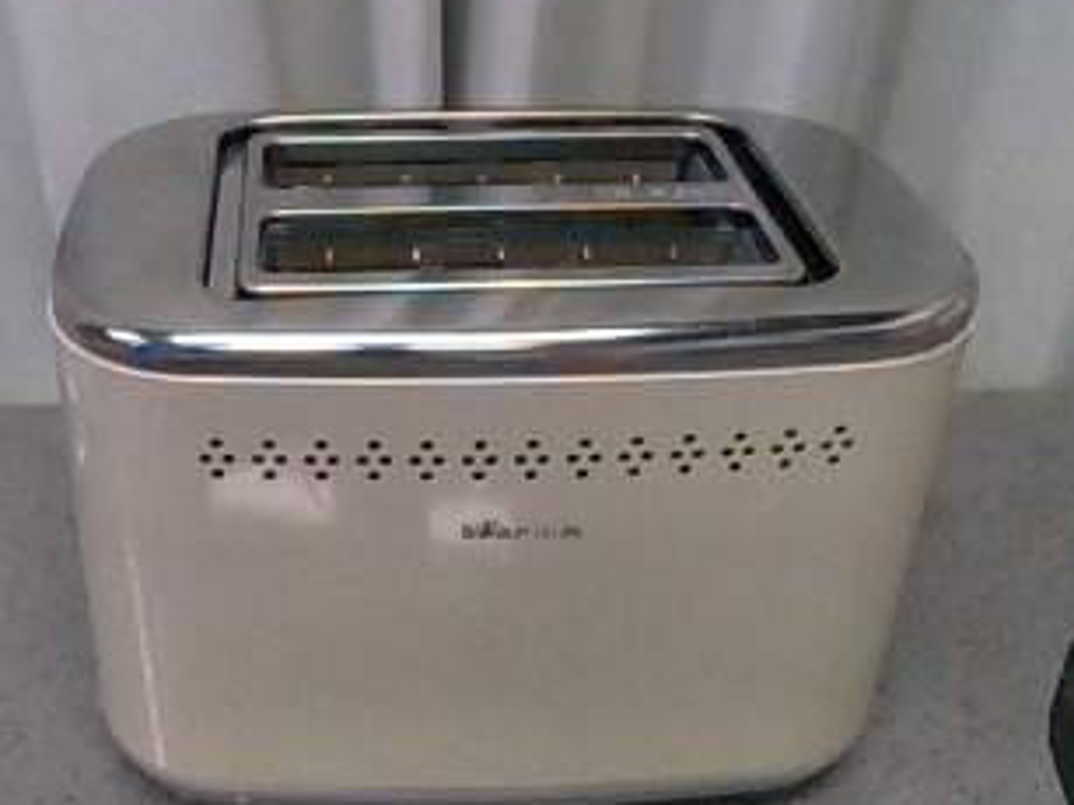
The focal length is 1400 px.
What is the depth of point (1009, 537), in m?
0.56
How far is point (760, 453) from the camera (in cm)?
35.8
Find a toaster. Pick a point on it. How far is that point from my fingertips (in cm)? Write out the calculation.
Where the fingertips would meet: pixel (447, 672), depth ≈ 10.0 cm
Toaster: pixel (512, 432), depth ≈ 34.9 cm
Ahead = object depth − fingertip depth = 34.9 − 10.0 = 24.9 cm
Right of the fingertips ≈ 3.6 cm
Down from the fingertips ≈ -0.4 cm
Straight-line distance = √(ahead² + right² + down²) = √(24.9² + 3.6² + (-0.4)²) = 25.2 cm
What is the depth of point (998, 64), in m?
0.60
